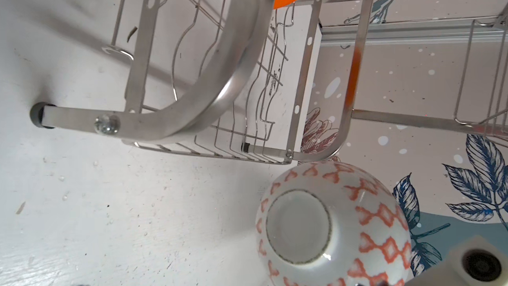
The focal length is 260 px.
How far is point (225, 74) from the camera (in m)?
0.093
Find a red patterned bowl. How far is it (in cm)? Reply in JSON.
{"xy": [333, 237], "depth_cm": 16.4}
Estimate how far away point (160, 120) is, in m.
0.107
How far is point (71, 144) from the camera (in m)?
0.196
